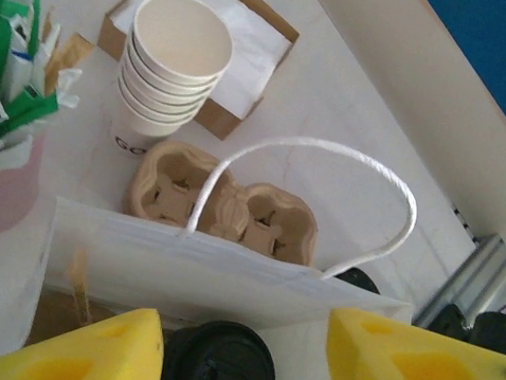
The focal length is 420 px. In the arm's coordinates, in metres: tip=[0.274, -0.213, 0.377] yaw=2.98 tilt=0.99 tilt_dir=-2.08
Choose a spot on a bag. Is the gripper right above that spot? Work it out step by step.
Bag: pixel (217, 276)
Spot straight below the gripper: (67, 364)
Gap right in the picture ≈ 0.058 m
Gap up in the picture ≈ 0.046 m
Picture right, in the arm's axes = (cos(yaw), sin(yaw)) = (cos(2.98), sin(2.98)) = (-0.987, 0.161)
Picture up, in the arm's axes = (-sin(yaw), cos(yaw)) = (-0.161, -0.987)
Move = gap right × picture right + gap up × picture up = 0.058 × (-0.987, 0.161) + 0.046 × (-0.161, -0.987) = (-0.065, -0.036) m
New position = tip + move = (0.274, -0.213) + (-0.065, -0.036) = (0.209, -0.249) m
Distance to move = √((-0.065)² + (-0.036)²) = 0.074 m
Lined up (within 0.02 m)? 0.074 ≥ 0.02, so no
